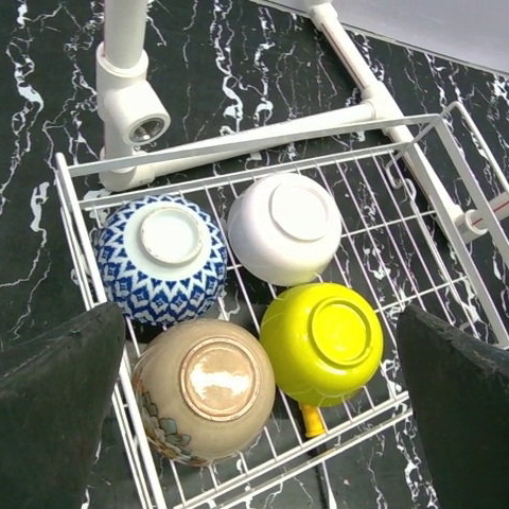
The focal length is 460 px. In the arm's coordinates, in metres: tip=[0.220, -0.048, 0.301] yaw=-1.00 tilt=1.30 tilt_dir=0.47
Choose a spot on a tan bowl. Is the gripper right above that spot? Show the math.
Tan bowl: pixel (204, 376)
Going straight down, the gripper lands at: (168, 386)
Offset right in the image: about 0.023 m
Offset up in the image: about 0.007 m
Image right, in the arm's axes = (cos(yaw), sin(yaw)) = (cos(-1.00), sin(-1.00)) = (0.540, -0.841)
Image up, in the arm's axes = (-sin(yaw), cos(yaw)) = (0.841, 0.540)
Move = offset right * image right + offset up * image up = 0.023 * (0.540, -0.841) + 0.007 * (0.841, 0.540) = (0.018, -0.016) m
New position = tip + move = (0.220, -0.048) + (0.018, -0.016) = (0.238, -0.064) m
Distance to move = sqrt(0.018^2 + (-0.016)^2) = 0.024 m
Lined up (within 0.02 m)? 0.024 >= 0.02, so no
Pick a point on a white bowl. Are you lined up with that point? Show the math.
White bowl: pixel (282, 214)
Going straight down, the gripper lands at: (168, 386)
Offset right in the image: about 0.086 m
Offset up in the image: about 0.149 m
Image right, in the arm's axes = (cos(yaw), sin(yaw)) = (cos(-1.00), sin(-1.00)) = (0.540, -0.841)
Image up, in the arm's axes = (-sin(yaw), cos(yaw)) = (0.841, 0.540)
Move = offset right * image right + offset up * image up = 0.086 * (0.540, -0.841) + 0.149 * (0.841, 0.540) = (0.172, 0.008) m
New position = tip + move = (0.220, -0.048) + (0.172, 0.008) = (0.392, -0.040) m
Distance to move = sqrt(0.172^2 + 0.008^2) = 0.172 m
Lined up (within 0.02 m)? 0.172 >= 0.02, so no
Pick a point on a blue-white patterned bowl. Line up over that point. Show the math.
Blue-white patterned bowl: pixel (157, 241)
Going straight down, the gripper lands at: (168, 386)
Offset right in the image: about -0.017 m
Offset up in the image: about 0.106 m
Image right, in the arm's axes = (cos(yaw), sin(yaw)) = (cos(-1.00), sin(-1.00)) = (0.540, -0.841)
Image up, in the arm's axes = (-sin(yaw), cos(yaw)) = (0.841, 0.540)
Move = offset right * image right + offset up * image up = -0.017 * (0.540, -0.841) + 0.106 * (0.841, 0.540) = (0.080, 0.072) m
New position = tip + move = (0.220, -0.048) + (0.080, 0.072) = (0.300, 0.024) m
Distance to move = sqrt(0.080^2 + 0.072^2) = 0.108 m
Lined up to begin with (within 0.02 m)? 0.108 >= 0.02, so no
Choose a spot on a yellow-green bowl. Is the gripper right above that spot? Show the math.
Yellow-green bowl: pixel (319, 331)
Going straight down, the gripper lands at: (168, 386)
Offset right in the image: about 0.119 m
Offset up in the image: about 0.050 m
Image right, in the arm's axes = (cos(yaw), sin(yaw)) = (cos(-1.00), sin(-1.00)) = (0.540, -0.841)
Image up, in the arm's axes = (-sin(yaw), cos(yaw)) = (0.841, 0.540)
Move = offset right * image right + offset up * image up = 0.119 * (0.540, -0.841) + 0.050 * (0.841, 0.540) = (0.106, -0.073) m
New position = tip + move = (0.220, -0.048) + (0.106, -0.073) = (0.326, -0.121) m
Distance to move = sqrt(0.106^2 + (-0.073)^2) = 0.129 m
Lined up (within 0.02 m)? 0.129 >= 0.02, so no
